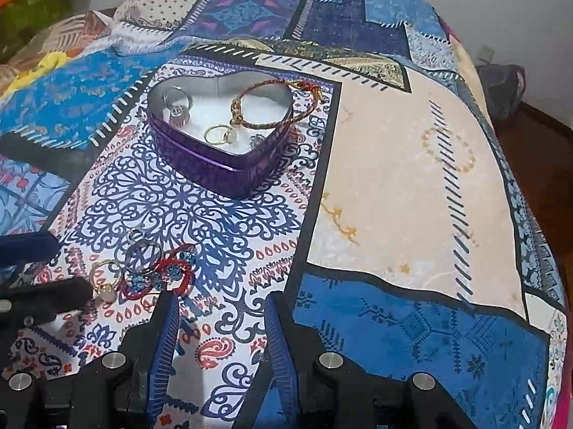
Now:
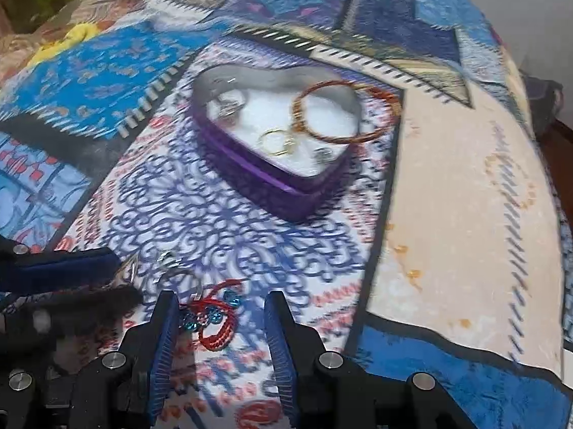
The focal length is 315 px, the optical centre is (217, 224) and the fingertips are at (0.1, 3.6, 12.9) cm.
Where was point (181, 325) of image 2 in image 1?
[148, 285]
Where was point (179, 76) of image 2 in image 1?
[140, 91]
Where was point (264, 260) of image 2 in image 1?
[212, 228]
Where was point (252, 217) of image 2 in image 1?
[202, 197]
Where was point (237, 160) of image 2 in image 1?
[185, 151]
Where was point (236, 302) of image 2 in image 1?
[191, 262]
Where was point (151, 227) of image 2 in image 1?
[119, 210]
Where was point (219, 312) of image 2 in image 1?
[178, 271]
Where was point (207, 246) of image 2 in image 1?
[166, 222]
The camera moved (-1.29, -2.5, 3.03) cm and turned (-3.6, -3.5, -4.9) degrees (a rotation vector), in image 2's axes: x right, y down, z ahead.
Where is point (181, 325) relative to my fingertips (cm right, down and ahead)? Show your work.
In image 1: (148, 285)
Lens distortion: small
Corrected for the turn = (148, 285) rotated by (3.6, 3.5, 4.9) degrees = (164, 259)
Shift in y = 259 - 325 = -66 px
Pixels from centre = 259 - 224 = 35 px
Depth = (focal length × move down - pixels from centre × move ahead) / shift = (315 × (-2.5) - 35 × 3.03) / (-66) = (-787.5 - 106.05) / (-66) = -893.55 / (-66) = 13.5 cm
Right of the camera ≈ -1.6 cm
Down from the camera ≈ 4.5 cm
From the fingertips = (right, down, depth) - fingertips = (-1.6, 4.5, 13.5) - (0.1, 3.6, 12.9) = (-1.7, 0.9, 0.6) cm
Between the fingers? maybe
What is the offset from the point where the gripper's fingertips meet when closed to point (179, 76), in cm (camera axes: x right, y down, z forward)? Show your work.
In image 1: (140, 91)
Lens distortion: too large to triangulate
Depth by eye ≈ 22.8 cm
Right of the camera ≈ -3.0 cm
Down from the camera ≈ -11.7 cm
From the fingertips = (right, down, depth) - fingertips = (-3.0, -11.7, 22.8) - (0.1, 3.6, 12.9) = (-3.1, -15.3, 9.9) cm
Between the fingers? no
